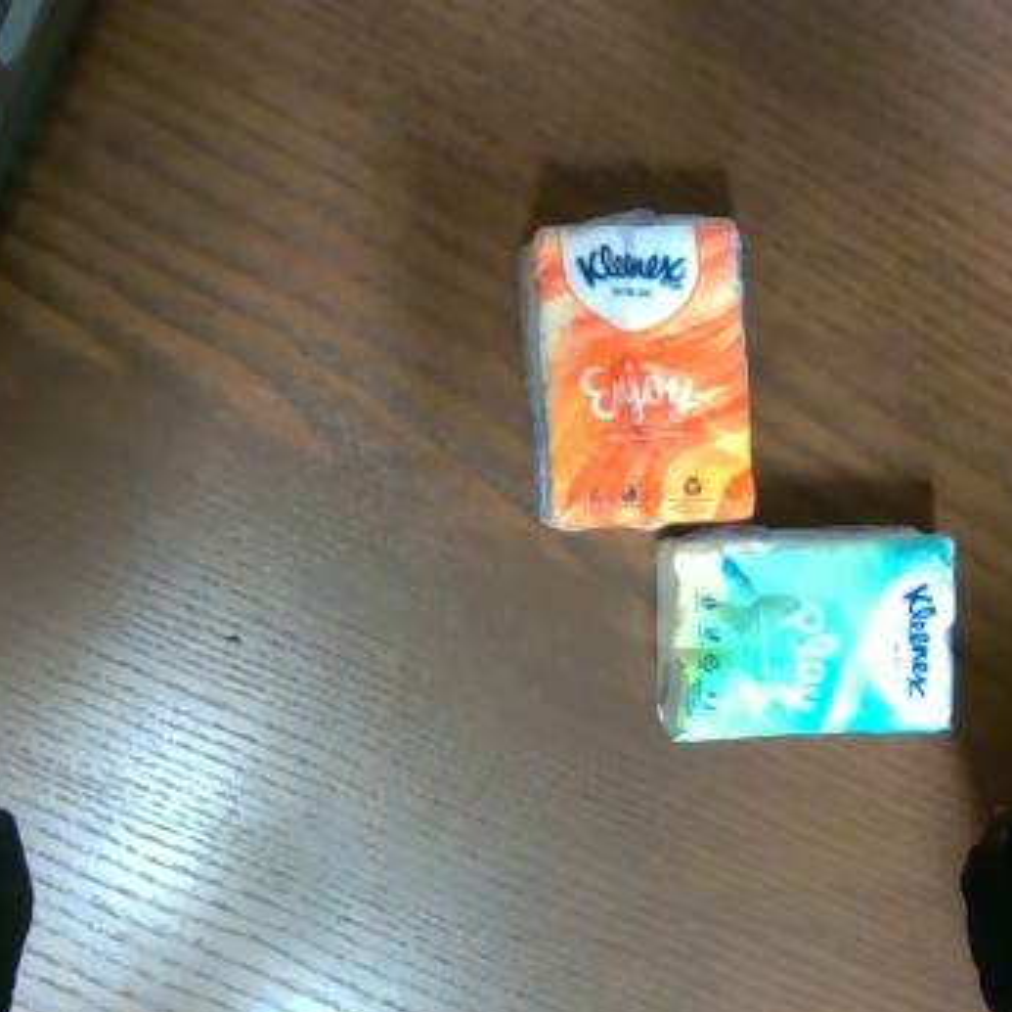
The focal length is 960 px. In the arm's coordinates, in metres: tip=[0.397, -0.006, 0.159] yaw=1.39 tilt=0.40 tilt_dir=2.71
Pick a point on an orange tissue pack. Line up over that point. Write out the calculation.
Orange tissue pack: pixel (635, 274)
Spot straight below the gripper: (418, 612)
Gap right in the image ≈ 0.050 m
Gap up in the image ≈ 0.086 m
Image right, in the arm's axes = (cos(yaw), sin(yaw)) = (cos(1.39), sin(1.39)) = (0.180, 0.984)
Image up, in the arm's axes = (-sin(yaw), cos(yaw)) = (-0.984, 0.180)
Move = gap right · image right + gap up · image up = 0.050 · (0.180, 0.984) + 0.086 · (-0.984, 0.180) = (-0.076, 0.065) m
Target = tip + move = (0.397, -0.006) + (-0.076, 0.065) = (0.321, 0.059) m
Length of the move = √((-0.076)² + 0.065²) = 0.100 m
Already lined up (within 0.02 m)? 0.100 ≥ 0.02, so no
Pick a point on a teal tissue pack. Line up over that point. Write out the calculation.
Teal tissue pack: pixel (805, 614)
Spot straight below the gripper: (418, 612)
Gap right in the image ≈ 0.095 m
Gap up in the image ≈ 0.004 m
Image right, in the arm's axes = (cos(yaw), sin(yaw)) = (cos(1.39), sin(1.39)) = (0.180, 0.984)
Image up, in the arm's axes = (-sin(yaw), cos(yaw)) = (-0.984, 0.180)
Move = gap right · image right + gap up · image up = 0.095 · (0.180, 0.984) + 0.004 · (-0.984, 0.180) = (0.013, 0.094) m
Target = tip + move = (0.397, -0.006) + (0.013, 0.094) = (0.410, 0.088) m
Length of the move = √(0.013² + 0.094²) = 0.095 m
Already lined up (within 0.02 m)? 0.095 ≥ 0.02, so no
